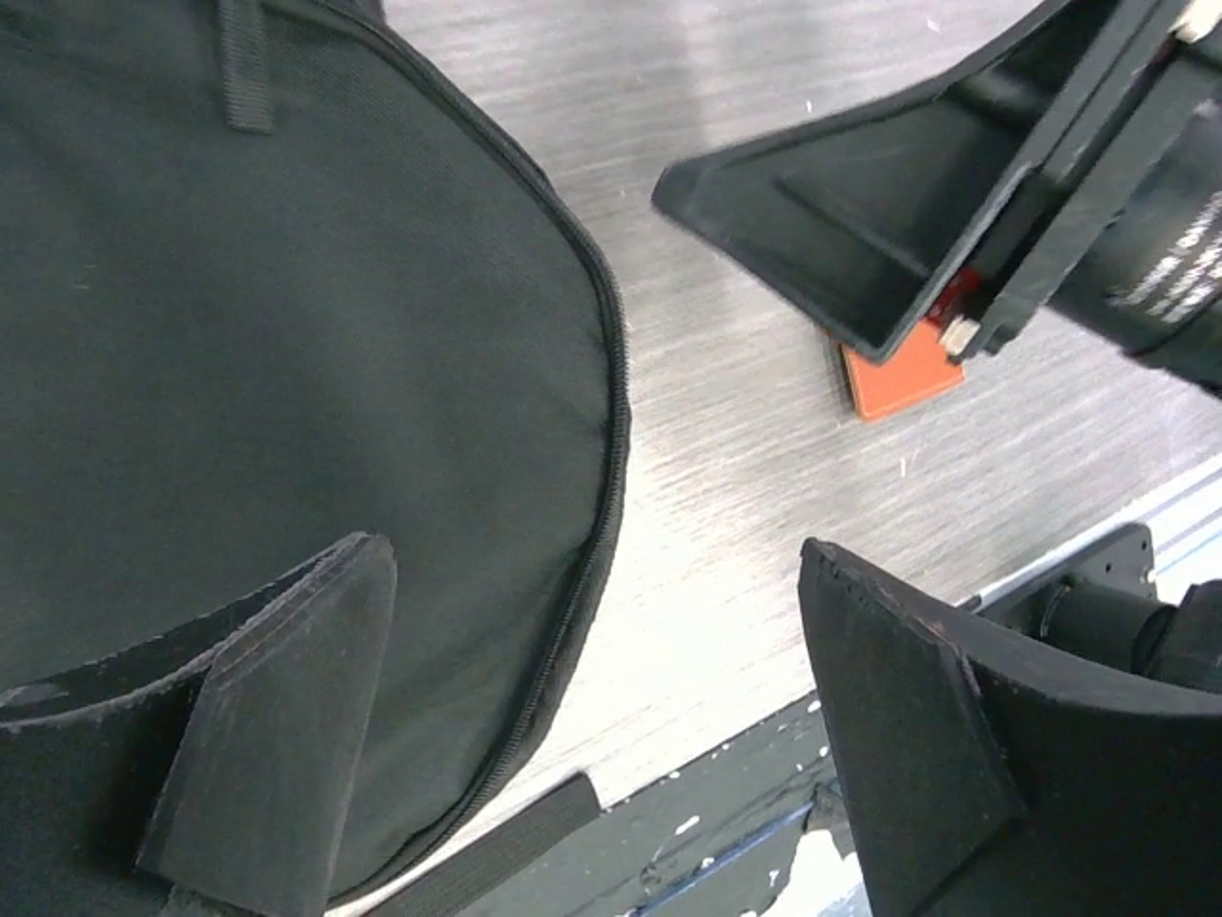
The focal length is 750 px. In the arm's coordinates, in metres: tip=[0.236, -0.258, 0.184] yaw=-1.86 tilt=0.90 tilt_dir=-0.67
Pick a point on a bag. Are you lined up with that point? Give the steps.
Bag: pixel (308, 310)
Spot straight below the gripper: (464, 501)
Offset right in the picture: about -0.046 m
Offset up in the picture: about 0.057 m
Picture right, in the arm's axes = (cos(yaw), sin(yaw)) = (cos(-1.86), sin(-1.86)) = (-0.285, -0.958)
Picture up, in the arm's axes = (-sin(yaw), cos(yaw)) = (0.958, -0.285)
Move = offset right * picture right + offset up * picture up = -0.046 * (-0.285, -0.958) + 0.057 * (0.958, -0.285) = (0.068, 0.028) m
Target = tip + move = (0.236, -0.258) + (0.068, 0.028) = (0.304, -0.230) m
Distance to move = sqrt(0.068^2 + 0.028^2) = 0.074 m
Lined up (within 0.02 m)? 0.074 >= 0.02, so no
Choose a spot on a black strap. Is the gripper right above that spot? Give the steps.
Black strap: pixel (447, 889)
Spot straight below the gripper: (464, 501)
Offset right in the picture: about 0.009 m, ignoring height (the point only appears left of the landing spot because of the viewpoint)
Offset up in the picture: about -0.178 m
Picture right, in the arm's axes = (cos(yaw), sin(yaw)) = (cos(-1.86), sin(-1.86)) = (-0.285, -0.958)
Picture up, in the arm's axes = (-sin(yaw), cos(yaw)) = (0.958, -0.285)
Move = offset right * picture right + offset up * picture up = 0.009 * (-0.285, -0.958) + (-0.178) * (0.958, -0.285) = (-0.173, 0.042) m
Target = tip + move = (0.236, -0.258) + (-0.173, 0.042) = (0.063, -0.216) m
Distance to move = sqrt((-0.173)^2 + 0.042^2) = 0.178 m
Lined up (within 0.02 m)? 0.178 >= 0.02, so no
